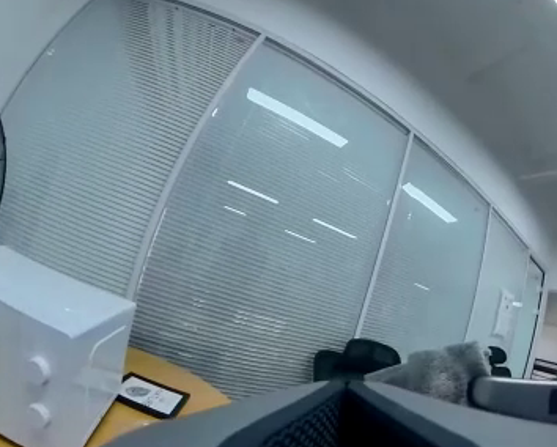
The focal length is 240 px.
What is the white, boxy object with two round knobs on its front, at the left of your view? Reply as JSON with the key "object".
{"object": "small drawer cabinet"}
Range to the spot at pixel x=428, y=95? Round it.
Approximately 1.6 m.
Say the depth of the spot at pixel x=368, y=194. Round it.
Looks like 1.3 m.
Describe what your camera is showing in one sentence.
A tilted view of an office-like room shows a long glass partition with blinds and light reflections, with a white box with round knobs on a yellowish table at the lower left and dark chairs near the glass.
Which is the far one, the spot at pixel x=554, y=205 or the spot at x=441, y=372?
Looks like the spot at pixel x=554, y=205.
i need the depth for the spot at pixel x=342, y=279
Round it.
Its depth is about 1.2 m.
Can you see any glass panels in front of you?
Yes, there are.
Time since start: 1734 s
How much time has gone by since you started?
1734 seconds have gone by since I started.
